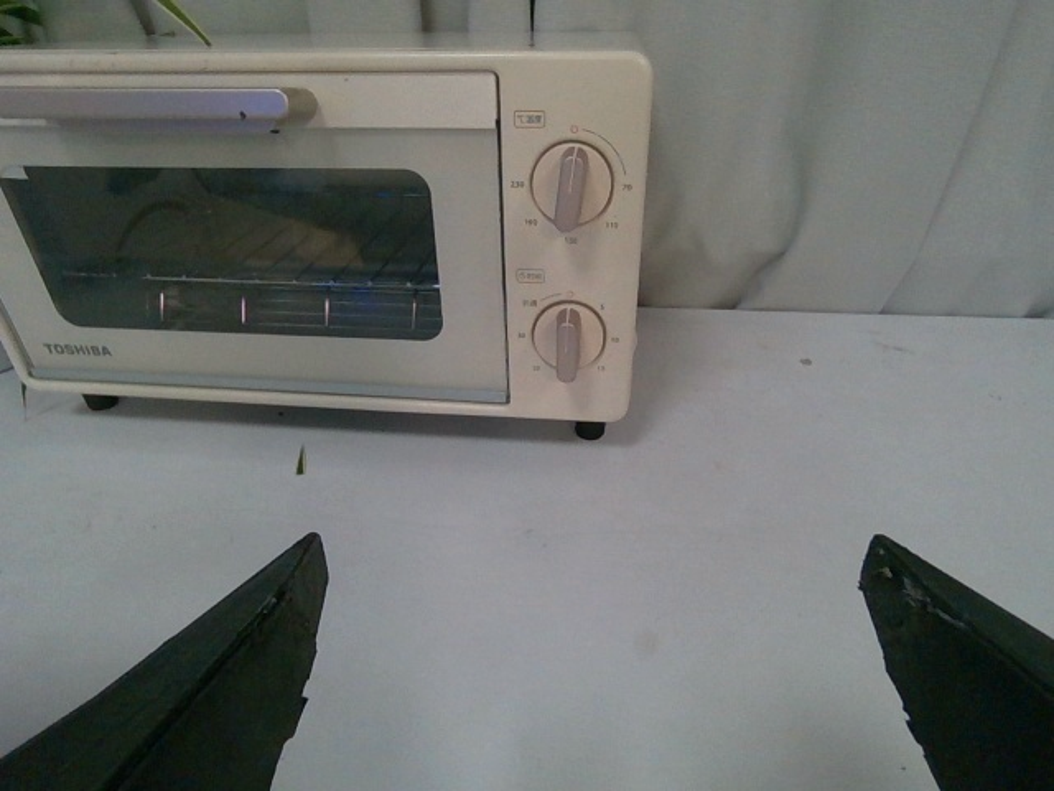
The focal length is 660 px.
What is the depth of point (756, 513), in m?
0.336
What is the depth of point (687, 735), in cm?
23.3
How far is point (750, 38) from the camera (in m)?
0.431
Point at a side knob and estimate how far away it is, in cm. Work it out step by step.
Pixel: (572, 182)
Endpoints: (553, 146), (590, 220)
Apparent size = √((590 - 553)² + (220 - 146)²) = 83 px
Real size ≈ 3.5 cm
Depth = focal length × real size / apparent size = 660 × 3.5 / 83 = 27.8 cm
